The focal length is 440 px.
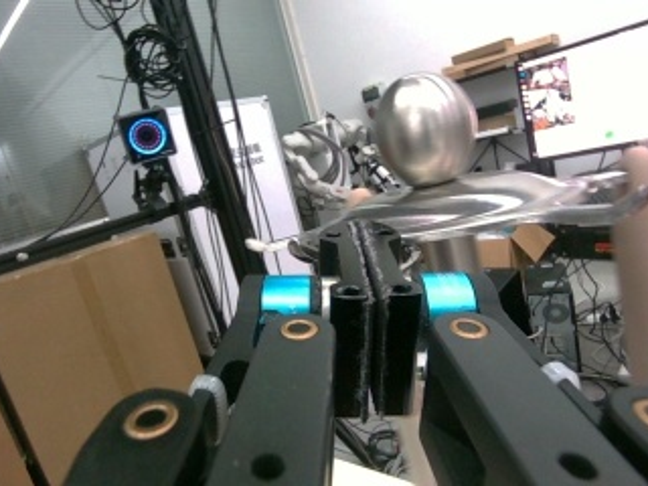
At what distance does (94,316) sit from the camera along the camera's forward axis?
5.756ft

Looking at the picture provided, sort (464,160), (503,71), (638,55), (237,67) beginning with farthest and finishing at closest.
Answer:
1. (237,67)
2. (503,71)
3. (638,55)
4. (464,160)

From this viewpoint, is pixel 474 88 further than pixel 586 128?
Yes

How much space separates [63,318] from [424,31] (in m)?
2.79

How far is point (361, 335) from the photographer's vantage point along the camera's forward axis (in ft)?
0.28

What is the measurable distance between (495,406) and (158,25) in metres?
1.43

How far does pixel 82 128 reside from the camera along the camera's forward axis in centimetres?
256.4

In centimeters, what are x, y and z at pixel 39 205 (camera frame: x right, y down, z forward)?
(-159.1, -21.0, 238.6)

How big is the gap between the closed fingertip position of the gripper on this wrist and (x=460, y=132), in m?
0.06

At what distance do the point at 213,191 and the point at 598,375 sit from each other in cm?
146.8

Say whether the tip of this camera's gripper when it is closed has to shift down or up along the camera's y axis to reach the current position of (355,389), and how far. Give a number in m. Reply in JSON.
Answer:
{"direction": "down", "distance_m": 0.021}

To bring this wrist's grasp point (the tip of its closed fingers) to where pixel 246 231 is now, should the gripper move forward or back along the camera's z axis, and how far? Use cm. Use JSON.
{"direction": "forward", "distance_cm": 129.1}

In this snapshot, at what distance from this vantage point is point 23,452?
5.186 ft

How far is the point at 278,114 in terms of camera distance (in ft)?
11.28

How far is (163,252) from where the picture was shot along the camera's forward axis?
2141 mm

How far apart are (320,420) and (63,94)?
3019mm

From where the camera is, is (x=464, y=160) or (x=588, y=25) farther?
(x=588, y=25)

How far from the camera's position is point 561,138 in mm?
1531

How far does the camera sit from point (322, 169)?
9.730ft

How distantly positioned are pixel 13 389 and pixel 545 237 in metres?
2.72

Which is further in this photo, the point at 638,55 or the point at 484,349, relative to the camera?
the point at 638,55

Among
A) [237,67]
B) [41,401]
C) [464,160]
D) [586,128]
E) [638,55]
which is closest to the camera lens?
[464,160]

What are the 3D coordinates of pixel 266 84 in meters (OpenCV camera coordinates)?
(-0.448, -1.229, 3.373)

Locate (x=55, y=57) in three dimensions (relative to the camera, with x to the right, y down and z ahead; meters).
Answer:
(-1.560, -1.078, 2.479)

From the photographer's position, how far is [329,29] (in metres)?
3.44

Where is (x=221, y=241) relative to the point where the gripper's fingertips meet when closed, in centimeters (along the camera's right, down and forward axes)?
(-34.7, -1.2, 134.3)

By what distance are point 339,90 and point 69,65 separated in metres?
1.91
